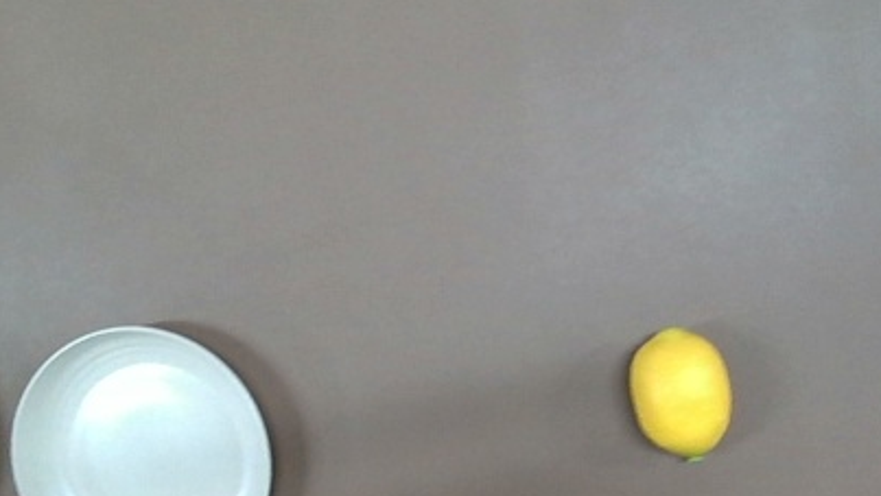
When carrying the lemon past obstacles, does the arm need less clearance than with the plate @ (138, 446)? Yes.
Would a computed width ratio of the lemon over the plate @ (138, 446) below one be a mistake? No.
